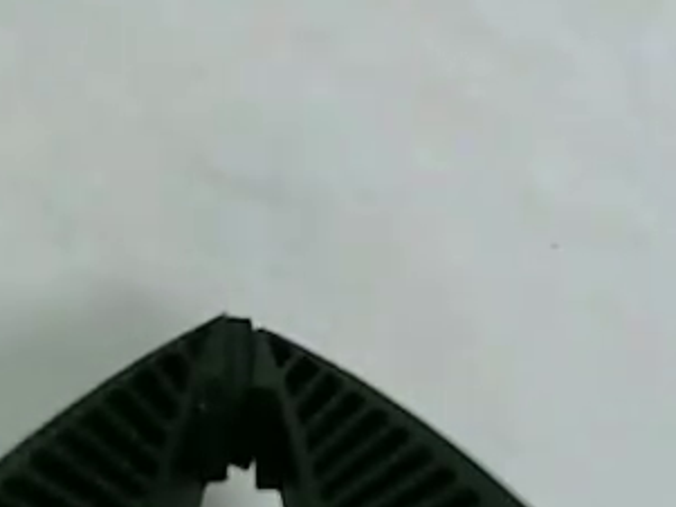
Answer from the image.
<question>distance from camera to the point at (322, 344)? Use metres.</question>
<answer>0.146</answer>
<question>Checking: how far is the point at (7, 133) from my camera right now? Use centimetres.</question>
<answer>15.1</answer>
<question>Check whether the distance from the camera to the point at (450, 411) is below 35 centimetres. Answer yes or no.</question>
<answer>Yes</answer>
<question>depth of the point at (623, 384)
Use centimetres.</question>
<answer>14.4</answer>
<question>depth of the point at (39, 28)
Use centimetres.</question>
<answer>15.3</answer>
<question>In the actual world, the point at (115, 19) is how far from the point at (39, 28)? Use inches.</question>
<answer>0.5</answer>
